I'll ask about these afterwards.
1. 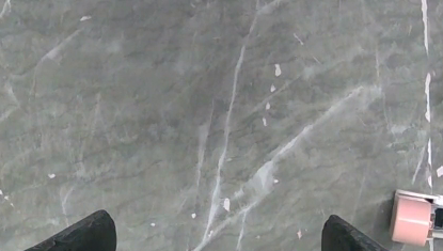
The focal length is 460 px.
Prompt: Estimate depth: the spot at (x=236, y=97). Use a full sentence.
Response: From the viewpoint of this photo, the spot at (x=236, y=97) is 265 mm away.

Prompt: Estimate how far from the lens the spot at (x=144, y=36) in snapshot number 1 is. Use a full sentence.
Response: The spot at (x=144, y=36) in snapshot number 1 has a depth from the camera of 255 mm.

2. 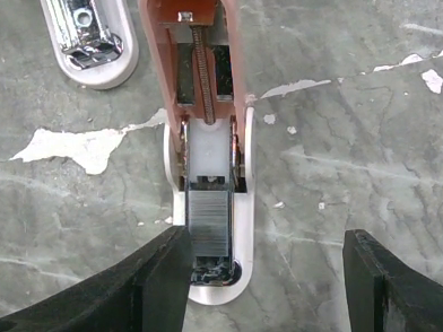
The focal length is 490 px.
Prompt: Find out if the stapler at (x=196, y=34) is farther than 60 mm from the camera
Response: yes

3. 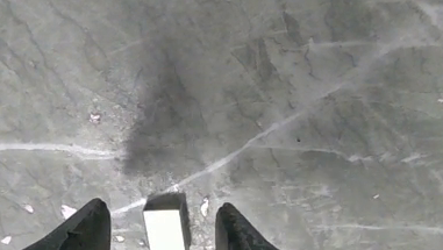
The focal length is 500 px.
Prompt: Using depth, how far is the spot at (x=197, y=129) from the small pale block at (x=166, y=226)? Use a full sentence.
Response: Measured point to point, the spot at (x=197, y=129) and the small pale block at (x=166, y=226) are 34 mm apart.

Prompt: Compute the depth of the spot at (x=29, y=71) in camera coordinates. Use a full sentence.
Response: From the lens, the spot at (x=29, y=71) is about 151 mm away.

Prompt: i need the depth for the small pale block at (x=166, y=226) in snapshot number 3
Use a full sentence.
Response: The distance between the lens and the small pale block at (x=166, y=226) in snapshot number 3 is 163 mm.

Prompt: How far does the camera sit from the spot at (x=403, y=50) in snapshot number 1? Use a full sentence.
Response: The spot at (x=403, y=50) in snapshot number 1 is at a depth of 288 mm.

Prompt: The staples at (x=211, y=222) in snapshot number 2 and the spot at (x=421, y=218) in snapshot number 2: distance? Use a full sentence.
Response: The distance from the staples at (x=211, y=222) in snapshot number 2 to the spot at (x=421, y=218) in snapshot number 2 is 75 mm.

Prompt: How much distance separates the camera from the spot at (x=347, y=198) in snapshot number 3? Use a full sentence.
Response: By my estimate, the spot at (x=347, y=198) in snapshot number 3 is 160 mm from the camera.

